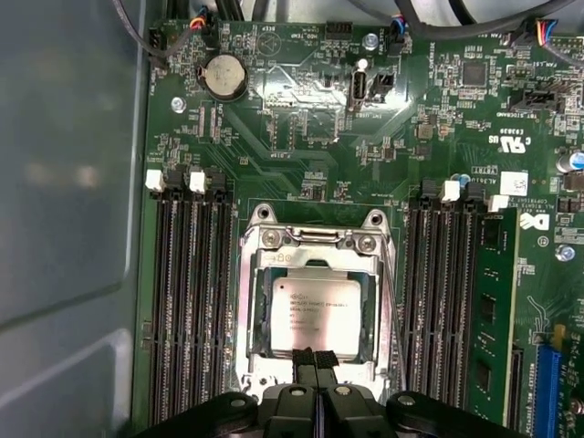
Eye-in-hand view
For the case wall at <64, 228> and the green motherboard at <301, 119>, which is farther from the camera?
green motherboard

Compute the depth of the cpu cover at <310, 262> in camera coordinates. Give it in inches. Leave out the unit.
6.9

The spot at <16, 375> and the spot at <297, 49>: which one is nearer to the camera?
spot at <16, 375>

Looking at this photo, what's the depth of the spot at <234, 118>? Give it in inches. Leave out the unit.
7.1

